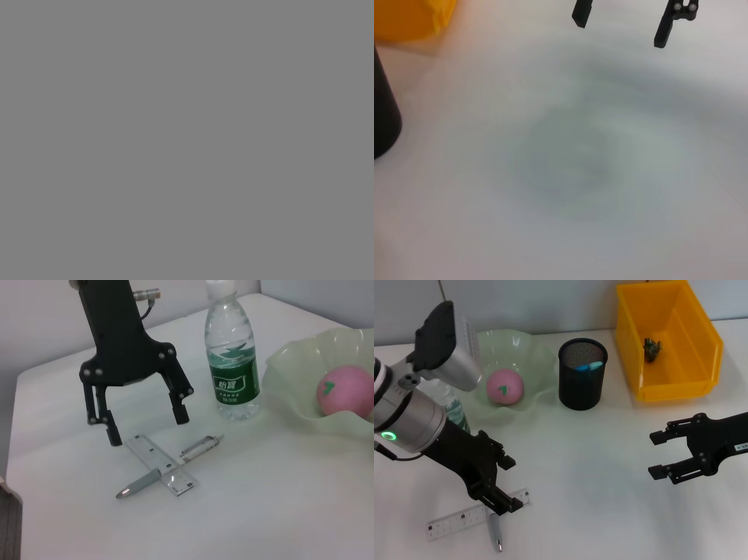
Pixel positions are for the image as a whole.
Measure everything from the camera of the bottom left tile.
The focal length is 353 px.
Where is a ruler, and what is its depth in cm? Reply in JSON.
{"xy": [153, 454], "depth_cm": 44.8}
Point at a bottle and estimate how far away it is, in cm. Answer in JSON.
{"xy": [232, 368], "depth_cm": 42.1}
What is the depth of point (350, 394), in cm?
38.9
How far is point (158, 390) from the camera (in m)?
0.582
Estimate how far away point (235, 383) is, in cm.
43.1
